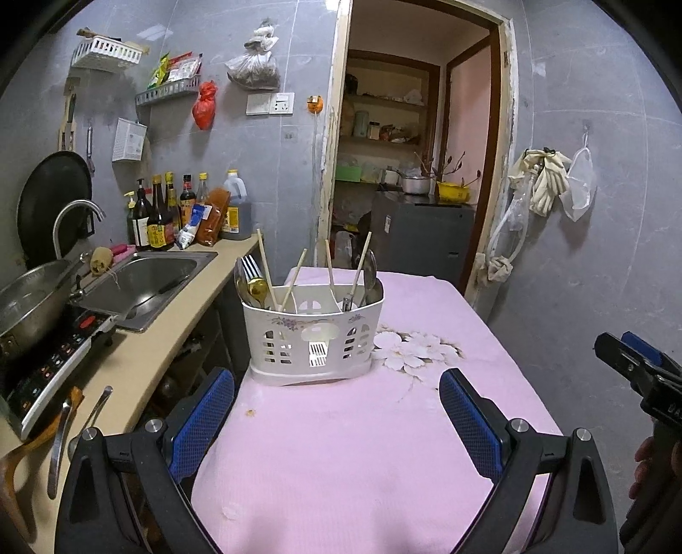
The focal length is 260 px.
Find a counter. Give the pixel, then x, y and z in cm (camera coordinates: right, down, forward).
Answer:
(141,362), at (-32.1, 10.9, 33.2)

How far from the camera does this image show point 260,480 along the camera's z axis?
0.735 feet

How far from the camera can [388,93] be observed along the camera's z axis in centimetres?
170.7

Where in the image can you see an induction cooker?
(56,367)

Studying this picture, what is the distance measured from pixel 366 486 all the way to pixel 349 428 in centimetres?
8.4

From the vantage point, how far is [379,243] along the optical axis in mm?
1592

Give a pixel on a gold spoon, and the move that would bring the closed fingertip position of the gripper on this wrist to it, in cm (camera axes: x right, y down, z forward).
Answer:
(257, 287), offset (-10.6, -4.7, 20.9)

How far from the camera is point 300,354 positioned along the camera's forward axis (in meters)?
0.336

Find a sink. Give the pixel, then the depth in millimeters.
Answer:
(145, 277), 726 millimeters

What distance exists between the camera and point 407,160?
2.019 meters

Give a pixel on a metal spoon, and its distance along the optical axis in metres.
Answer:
(370,273), 0.357 metres

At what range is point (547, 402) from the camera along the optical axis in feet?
2.160

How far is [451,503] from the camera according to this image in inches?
7.91

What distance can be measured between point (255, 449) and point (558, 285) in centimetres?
100.1

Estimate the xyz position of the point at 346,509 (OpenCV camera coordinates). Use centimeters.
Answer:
(1.0, 21.8, 20.2)

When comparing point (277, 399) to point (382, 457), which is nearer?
point (382, 457)

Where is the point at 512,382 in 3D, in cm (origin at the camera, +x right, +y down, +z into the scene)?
(31.5, 15.5, 37.7)

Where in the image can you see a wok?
(30, 298)

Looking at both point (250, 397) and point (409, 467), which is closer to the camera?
point (409, 467)

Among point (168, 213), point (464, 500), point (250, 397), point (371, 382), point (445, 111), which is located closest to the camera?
point (464, 500)

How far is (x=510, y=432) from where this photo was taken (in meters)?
0.061

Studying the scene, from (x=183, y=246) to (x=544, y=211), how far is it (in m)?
1.301

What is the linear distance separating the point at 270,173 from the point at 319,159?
18.6cm
